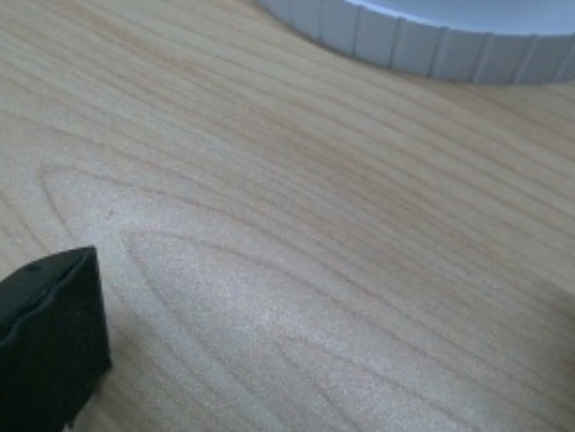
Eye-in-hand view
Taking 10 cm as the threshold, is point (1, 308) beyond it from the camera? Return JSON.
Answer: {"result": false}
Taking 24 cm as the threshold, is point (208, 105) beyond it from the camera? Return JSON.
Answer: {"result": false}
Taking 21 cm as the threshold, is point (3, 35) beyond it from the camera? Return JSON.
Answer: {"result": false}
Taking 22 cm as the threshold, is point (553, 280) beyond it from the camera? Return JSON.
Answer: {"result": false}
